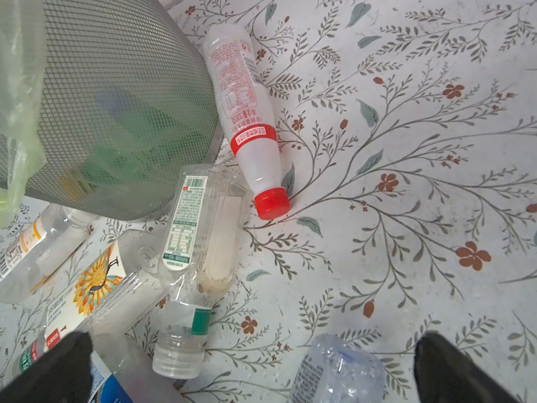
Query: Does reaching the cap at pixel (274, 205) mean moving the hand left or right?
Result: Right
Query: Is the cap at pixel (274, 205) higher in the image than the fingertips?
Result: Yes
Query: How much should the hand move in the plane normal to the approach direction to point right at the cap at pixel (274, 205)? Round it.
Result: 0.02 m to the right, 0.08 m down
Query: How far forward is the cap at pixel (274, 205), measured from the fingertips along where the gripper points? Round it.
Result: Approximately 0.18 m
